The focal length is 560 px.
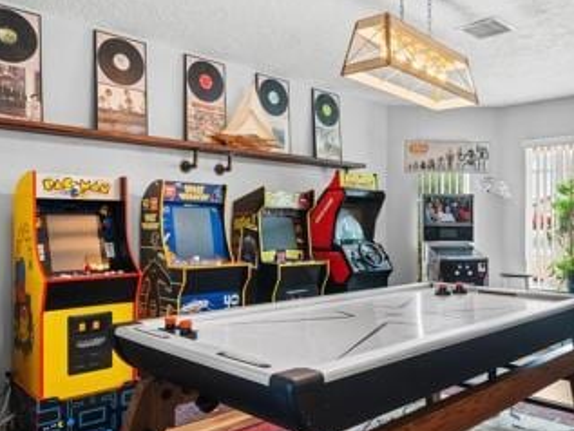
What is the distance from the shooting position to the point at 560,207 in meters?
5.13

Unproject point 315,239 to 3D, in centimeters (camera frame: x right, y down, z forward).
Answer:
(27, 21, 469)

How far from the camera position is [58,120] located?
3887 millimetres

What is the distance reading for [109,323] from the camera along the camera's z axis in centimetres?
339

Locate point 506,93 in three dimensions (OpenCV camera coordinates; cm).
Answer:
(219, -122, 528)

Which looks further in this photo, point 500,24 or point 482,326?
point 500,24

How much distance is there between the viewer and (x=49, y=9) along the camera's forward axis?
3747mm

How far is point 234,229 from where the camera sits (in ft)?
14.9

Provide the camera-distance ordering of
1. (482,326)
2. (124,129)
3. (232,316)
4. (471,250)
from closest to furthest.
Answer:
(482,326) < (232,316) < (124,129) < (471,250)

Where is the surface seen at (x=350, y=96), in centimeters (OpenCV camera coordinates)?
(67, -120, 563)

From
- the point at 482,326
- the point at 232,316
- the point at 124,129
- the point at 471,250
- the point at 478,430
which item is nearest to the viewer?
the point at 482,326

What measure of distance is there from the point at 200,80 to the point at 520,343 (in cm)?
322

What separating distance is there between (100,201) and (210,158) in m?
1.21

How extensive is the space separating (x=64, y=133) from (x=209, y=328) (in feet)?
6.57

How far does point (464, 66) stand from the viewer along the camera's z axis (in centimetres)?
301

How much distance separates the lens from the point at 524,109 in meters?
5.77

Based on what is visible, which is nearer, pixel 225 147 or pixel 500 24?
pixel 500 24

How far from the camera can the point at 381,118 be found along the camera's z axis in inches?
234

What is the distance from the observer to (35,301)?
3.24 metres

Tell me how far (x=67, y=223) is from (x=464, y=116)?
4240 mm

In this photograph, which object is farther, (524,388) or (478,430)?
(478,430)

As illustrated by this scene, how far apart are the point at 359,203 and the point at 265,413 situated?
343 cm

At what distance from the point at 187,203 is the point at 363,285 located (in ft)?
5.11
